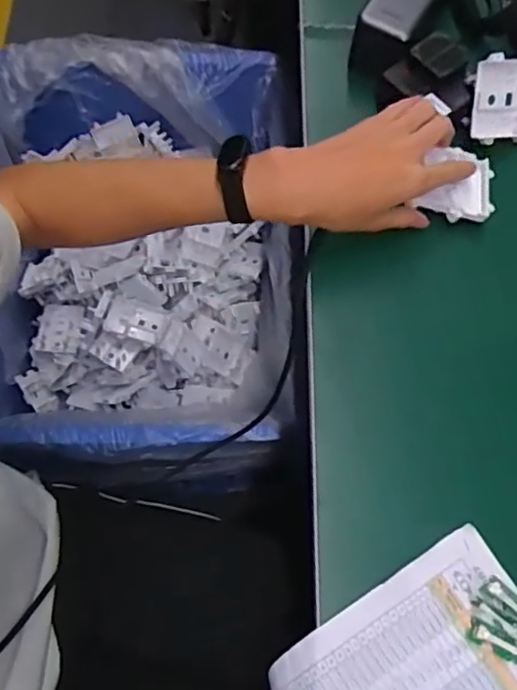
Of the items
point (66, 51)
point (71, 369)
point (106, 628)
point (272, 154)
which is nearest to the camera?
point (272, 154)

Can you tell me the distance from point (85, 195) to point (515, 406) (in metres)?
0.393

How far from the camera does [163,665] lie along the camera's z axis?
0.508m

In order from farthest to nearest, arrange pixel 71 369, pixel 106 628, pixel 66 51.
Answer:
pixel 71 369
pixel 66 51
pixel 106 628

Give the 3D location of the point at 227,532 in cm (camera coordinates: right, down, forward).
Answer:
(-3.1, 19.0, 59.8)

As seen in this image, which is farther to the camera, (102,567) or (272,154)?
(102,567)

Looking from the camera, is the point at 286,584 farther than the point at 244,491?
No

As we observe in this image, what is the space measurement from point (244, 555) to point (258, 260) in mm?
454

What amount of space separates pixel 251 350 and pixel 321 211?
1.492 ft

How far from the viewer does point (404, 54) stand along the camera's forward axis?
1.809ft

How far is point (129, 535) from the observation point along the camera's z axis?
1.964 ft

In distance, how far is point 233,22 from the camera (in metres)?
1.268

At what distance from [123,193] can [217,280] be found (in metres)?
0.434

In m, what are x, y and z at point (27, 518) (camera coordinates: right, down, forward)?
(-0.176, 0.132, 0.450)

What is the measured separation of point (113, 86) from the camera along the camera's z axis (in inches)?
32.34

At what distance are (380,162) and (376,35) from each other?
0.180 meters

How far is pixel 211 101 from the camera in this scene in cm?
82.1

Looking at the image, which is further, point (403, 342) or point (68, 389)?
point (68, 389)

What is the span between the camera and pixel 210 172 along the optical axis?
44.4cm

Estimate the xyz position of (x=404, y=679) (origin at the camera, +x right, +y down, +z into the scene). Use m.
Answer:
(0.097, 0.222, 0.386)

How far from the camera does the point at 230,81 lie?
2.674ft

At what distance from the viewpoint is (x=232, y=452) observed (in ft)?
2.137

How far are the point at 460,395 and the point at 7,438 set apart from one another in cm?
44.0
